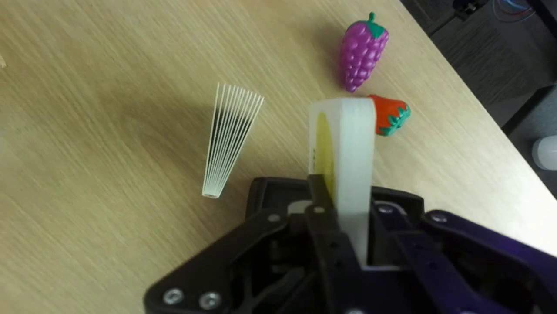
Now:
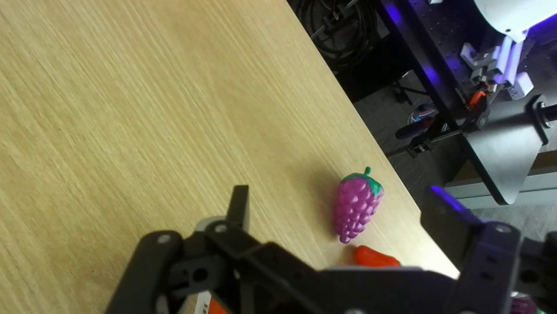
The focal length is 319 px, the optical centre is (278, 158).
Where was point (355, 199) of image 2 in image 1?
[355, 44]
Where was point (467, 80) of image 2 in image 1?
out of view
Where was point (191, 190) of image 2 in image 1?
[200, 49]
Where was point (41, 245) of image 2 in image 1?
[93, 91]
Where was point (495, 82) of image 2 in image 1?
out of view
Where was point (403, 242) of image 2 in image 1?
[424, 95]
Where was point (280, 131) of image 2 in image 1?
out of view
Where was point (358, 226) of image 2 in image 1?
[362, 72]
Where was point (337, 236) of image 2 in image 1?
[343, 86]
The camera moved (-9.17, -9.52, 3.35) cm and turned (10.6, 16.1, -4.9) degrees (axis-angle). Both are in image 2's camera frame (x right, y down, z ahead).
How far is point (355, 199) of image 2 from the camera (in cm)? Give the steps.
Match in image 1: (355, 44)
Lens distortion: small
Without the rotation = (355, 44) rotated by (-10.6, -16.1, 4.9) degrees = (269, 112)
Disparity in y = 112 - 199 = -87 px
Pixels from centre = 112 - 158 = -46 px
Depth = (focal length · move down - pixels from centre · move ahead) / disparity = (319 · (-9.52) - (-46) · 3.35) / (-87) = (-3036.88 - (-154.1)) / (-87) = -2882.78 / (-87) = 33.1 cm
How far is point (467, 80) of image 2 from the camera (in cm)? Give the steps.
Match in image 1: out of view, so can't triangulate
Estimated depth ≈ 54.3 cm
